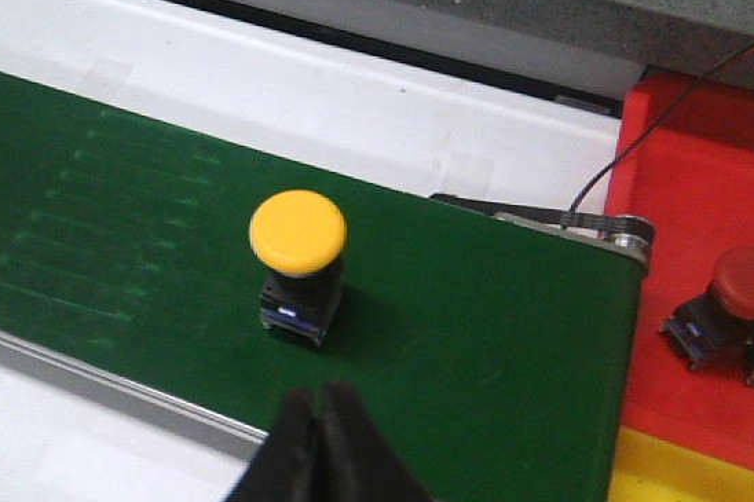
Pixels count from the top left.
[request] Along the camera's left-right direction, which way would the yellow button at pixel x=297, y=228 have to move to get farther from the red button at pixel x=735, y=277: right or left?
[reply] left
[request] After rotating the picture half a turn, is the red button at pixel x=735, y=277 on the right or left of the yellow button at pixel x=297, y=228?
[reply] left
